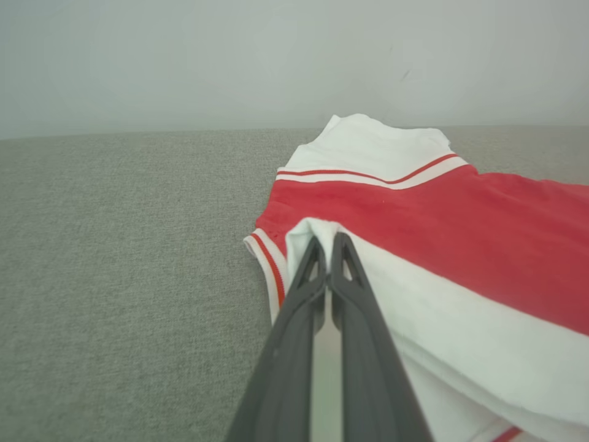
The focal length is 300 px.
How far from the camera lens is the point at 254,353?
0.151 meters

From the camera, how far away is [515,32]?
419 millimetres

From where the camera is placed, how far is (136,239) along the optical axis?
0.652 feet

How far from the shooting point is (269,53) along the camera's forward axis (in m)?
0.403

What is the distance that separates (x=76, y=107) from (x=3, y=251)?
0.303m

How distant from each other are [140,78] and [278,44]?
18.4cm

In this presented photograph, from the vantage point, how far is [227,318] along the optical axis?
0.163 m

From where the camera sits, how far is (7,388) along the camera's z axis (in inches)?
5.39

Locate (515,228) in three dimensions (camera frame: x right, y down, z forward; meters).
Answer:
(0.165, 0.005, 0.206)

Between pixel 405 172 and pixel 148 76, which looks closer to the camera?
pixel 405 172

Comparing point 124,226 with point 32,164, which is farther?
point 32,164

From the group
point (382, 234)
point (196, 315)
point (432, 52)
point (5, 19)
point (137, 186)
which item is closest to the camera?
point (196, 315)

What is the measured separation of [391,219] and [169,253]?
0.483 feet

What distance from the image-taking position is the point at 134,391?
0.138 metres

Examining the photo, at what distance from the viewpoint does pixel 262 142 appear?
299 mm

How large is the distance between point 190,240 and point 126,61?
1.030 ft

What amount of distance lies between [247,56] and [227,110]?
0.081m

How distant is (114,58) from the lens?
1.259 feet

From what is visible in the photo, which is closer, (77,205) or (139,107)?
(77,205)

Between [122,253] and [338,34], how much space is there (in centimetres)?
37.5

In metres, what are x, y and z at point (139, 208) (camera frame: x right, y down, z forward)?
(-0.108, -0.009, 0.219)

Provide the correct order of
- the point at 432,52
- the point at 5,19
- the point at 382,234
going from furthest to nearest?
the point at 432,52, the point at 5,19, the point at 382,234

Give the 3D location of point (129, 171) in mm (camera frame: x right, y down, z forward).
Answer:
(-131, -39, 250)
